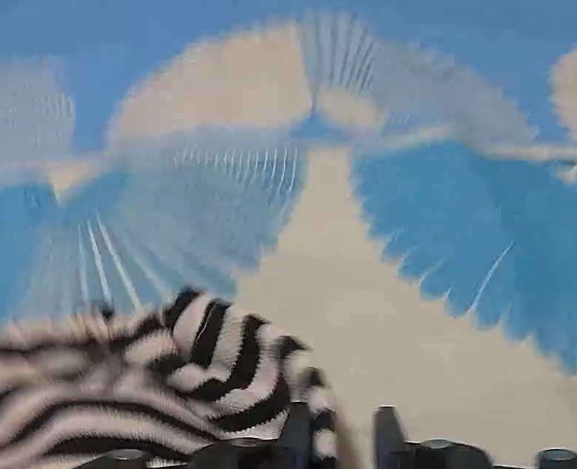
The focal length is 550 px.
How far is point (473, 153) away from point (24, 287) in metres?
0.238

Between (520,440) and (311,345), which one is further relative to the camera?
(311,345)

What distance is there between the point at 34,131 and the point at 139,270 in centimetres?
15.5

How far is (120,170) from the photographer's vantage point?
29.2cm

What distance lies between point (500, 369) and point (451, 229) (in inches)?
2.94

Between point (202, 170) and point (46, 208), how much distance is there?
8.8cm

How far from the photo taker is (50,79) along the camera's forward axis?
375 mm

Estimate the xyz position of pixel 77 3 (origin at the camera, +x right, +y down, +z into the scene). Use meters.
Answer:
(-0.207, -0.226, 0.478)

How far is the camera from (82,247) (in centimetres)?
25.6

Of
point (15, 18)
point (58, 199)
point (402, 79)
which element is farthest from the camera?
point (15, 18)

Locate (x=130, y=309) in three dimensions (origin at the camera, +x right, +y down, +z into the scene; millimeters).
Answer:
(-68, 31, 230)

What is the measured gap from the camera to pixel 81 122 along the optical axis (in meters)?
0.330

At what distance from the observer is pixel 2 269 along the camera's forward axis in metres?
0.251

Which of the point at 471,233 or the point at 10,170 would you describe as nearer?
the point at 471,233

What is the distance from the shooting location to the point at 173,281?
0.238 meters

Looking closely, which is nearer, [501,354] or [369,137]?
[501,354]

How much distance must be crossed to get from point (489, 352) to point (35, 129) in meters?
0.299

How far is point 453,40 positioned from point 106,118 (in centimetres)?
24.5

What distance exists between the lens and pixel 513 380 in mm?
191

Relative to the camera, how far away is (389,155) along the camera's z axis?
285mm

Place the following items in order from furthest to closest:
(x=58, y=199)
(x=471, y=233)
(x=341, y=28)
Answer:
(x=341, y=28) > (x=58, y=199) > (x=471, y=233)

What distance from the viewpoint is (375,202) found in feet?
0.858

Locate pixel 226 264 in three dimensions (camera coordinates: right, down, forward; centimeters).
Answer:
(-2.7, 1.3, 24.2)
